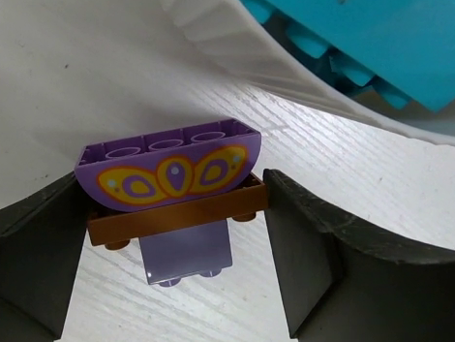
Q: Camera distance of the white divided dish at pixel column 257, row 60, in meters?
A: About 0.074 m from the camera.
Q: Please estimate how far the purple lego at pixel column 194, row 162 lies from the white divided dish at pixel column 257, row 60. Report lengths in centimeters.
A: ~5.8 cm
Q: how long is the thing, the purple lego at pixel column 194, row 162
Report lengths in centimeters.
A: Probably 6.0 cm.
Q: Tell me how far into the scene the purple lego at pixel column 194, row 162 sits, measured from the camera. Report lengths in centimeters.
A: Approximately 12.6 cm.
